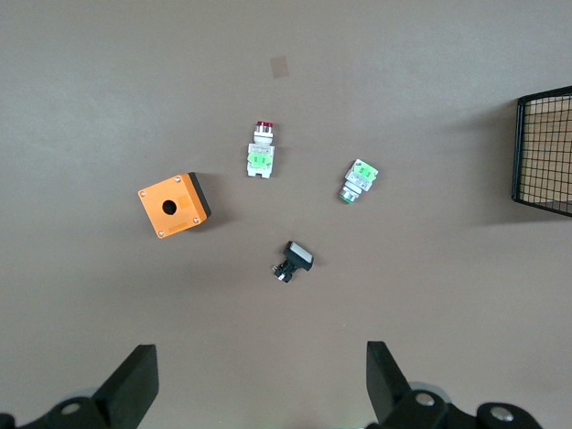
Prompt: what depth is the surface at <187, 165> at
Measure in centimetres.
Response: 56.5

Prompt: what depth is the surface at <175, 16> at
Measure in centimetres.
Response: 52.1

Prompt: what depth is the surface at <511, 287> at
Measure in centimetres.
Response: 58.3

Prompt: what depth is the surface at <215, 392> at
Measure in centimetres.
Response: 64.7

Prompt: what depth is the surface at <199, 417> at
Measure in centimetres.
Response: 66.0

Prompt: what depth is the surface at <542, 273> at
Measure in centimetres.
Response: 57.7

